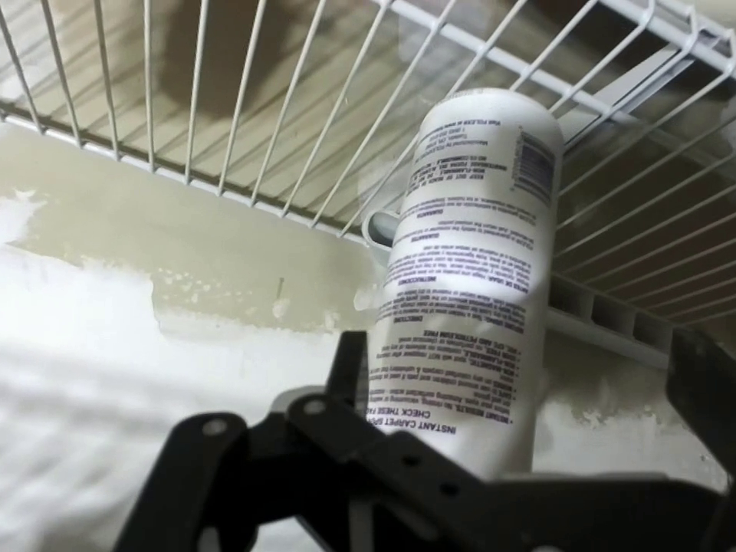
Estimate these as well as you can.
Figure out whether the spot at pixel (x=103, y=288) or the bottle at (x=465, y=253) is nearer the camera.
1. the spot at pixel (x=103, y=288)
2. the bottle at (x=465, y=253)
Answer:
2.
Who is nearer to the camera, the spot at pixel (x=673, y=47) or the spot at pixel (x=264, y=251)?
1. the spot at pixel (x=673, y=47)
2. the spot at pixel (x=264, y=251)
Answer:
1.
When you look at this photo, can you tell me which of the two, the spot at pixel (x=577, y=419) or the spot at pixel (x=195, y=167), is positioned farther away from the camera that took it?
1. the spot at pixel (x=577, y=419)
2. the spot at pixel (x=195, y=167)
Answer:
1.
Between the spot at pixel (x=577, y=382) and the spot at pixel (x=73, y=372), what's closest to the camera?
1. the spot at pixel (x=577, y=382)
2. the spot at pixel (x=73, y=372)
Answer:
2.
